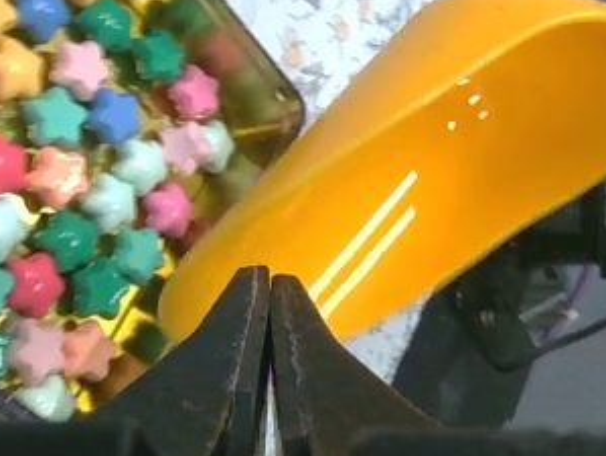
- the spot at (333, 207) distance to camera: 18.2 cm
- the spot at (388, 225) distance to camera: 19.2 cm
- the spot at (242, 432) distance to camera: 7.9 cm
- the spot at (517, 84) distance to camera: 17.7 cm
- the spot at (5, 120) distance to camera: 28.9 cm
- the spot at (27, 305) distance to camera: 28.2 cm
